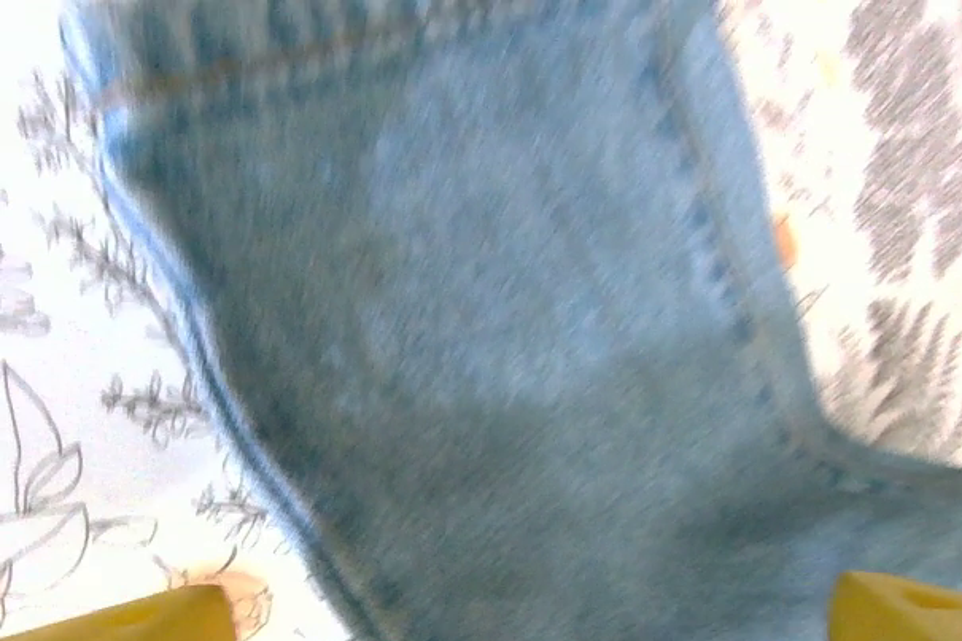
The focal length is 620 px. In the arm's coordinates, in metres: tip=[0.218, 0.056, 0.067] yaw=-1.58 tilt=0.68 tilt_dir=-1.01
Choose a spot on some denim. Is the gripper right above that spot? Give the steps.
Denim: pixel (457, 237)
Where the gripper would land: (378, 510)
Error right in the image ≈ 0.022 m
Error up in the image ≈ 0.063 m
Image right, in the arm's axes = (cos(yaw), sin(yaw)) = (cos(-1.58), sin(-1.58)) = (-0.009, -1.000)
Image up, in the arm's axes = (-sin(yaw), cos(yaw)) = (1.000, -0.009)
Move = error right · image right + error up · image up = 0.022 · (-0.009, -1.000) + 0.063 · (1.000, -0.009) = (0.063, -0.023) m
Target = tip + move = (0.218, 0.056) + (0.063, -0.023) = (0.281, 0.033) m
Distance to move = √(0.063² + (-0.023)²) = 0.067 m
Lined up (within 0.02 m)? 0.067 ≥ 0.02, so no
